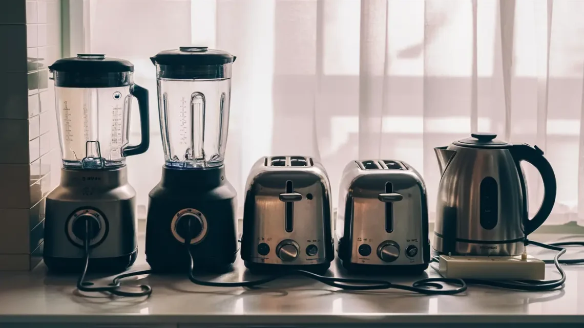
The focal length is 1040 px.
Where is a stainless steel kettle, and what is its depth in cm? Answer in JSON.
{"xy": [488, 196], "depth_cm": 181.2}
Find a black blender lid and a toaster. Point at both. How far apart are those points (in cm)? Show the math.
Black blender lid: pixel (192, 57), depth ≈ 178.8 cm
Toaster: pixel (287, 215), depth ≈ 177.7 cm
Difference in the image plane ≈ 31.8 cm
Depth difference = 178.8 - 177.7 = 1.1 cm
Distance = √(difference in the image plane² + depth difference²) = √(31.8² + 1.1²) = 31.8 cm
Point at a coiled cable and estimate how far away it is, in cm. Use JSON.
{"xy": [116, 279], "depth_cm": 175.6}
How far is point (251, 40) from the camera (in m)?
2.03
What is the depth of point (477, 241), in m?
1.82
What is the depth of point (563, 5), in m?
2.03
